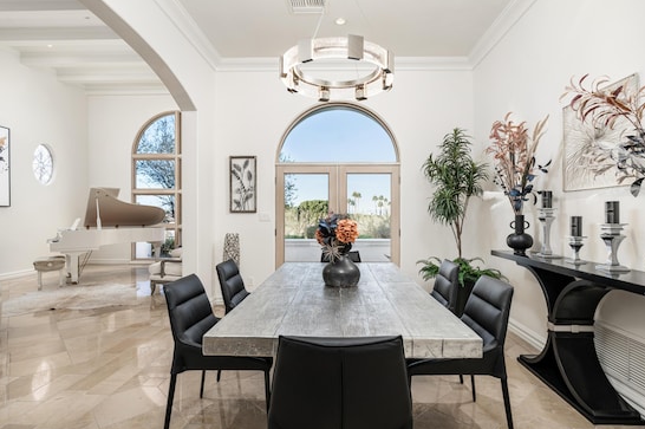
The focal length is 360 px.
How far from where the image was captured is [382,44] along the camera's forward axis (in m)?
4.64

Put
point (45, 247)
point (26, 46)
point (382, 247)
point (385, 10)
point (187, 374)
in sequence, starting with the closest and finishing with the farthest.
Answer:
point (187, 374) → point (385, 10) → point (382, 247) → point (26, 46) → point (45, 247)

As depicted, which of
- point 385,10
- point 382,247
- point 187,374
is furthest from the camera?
point 382,247

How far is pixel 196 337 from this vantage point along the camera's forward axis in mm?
2138

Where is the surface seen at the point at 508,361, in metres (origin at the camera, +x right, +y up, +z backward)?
(1.64, -1.29, -3.10)

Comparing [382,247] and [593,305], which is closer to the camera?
[593,305]

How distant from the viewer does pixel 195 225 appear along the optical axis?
184 inches

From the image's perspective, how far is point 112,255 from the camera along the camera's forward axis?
8618 mm

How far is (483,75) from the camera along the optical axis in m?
4.62

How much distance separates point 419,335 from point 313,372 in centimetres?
49

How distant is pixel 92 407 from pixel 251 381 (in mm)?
1031

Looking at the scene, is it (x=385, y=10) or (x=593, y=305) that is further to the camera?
(x=385, y=10)

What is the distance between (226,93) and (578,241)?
467cm

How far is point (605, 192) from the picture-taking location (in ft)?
8.14

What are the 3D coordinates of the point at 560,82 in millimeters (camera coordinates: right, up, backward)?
(2046, 1135, -2986)

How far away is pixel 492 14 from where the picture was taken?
12.7 ft

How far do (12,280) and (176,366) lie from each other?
653 centimetres

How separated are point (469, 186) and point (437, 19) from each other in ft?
6.51

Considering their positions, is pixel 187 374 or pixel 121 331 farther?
pixel 121 331

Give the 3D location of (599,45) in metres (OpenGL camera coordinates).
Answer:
(2.03, 1.24, -2.54)

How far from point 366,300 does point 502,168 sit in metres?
2.54

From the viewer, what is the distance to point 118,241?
6052mm

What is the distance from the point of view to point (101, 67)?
7357mm
